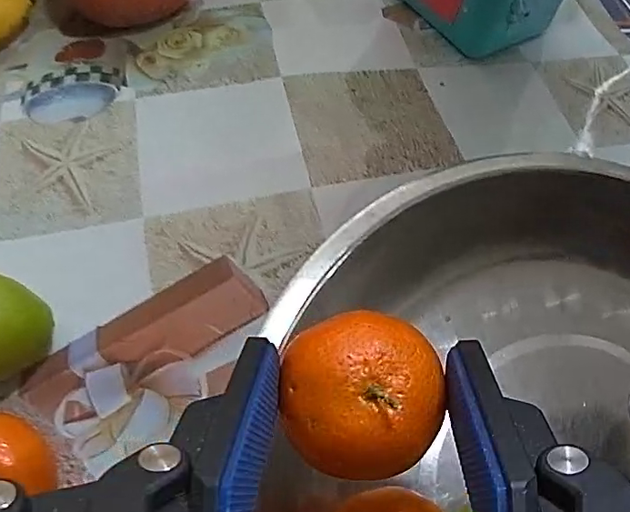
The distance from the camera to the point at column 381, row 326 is 12cm.
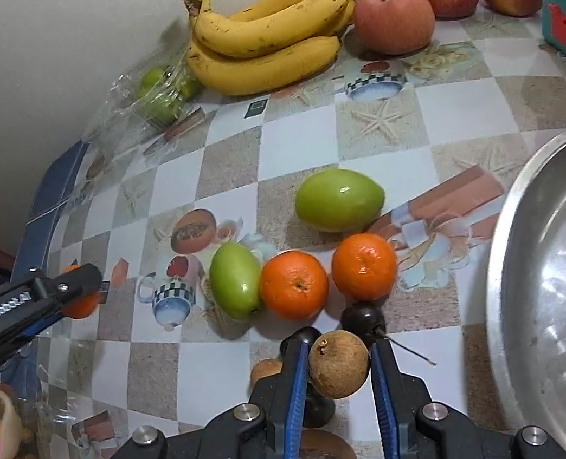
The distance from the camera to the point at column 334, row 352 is 11cm.
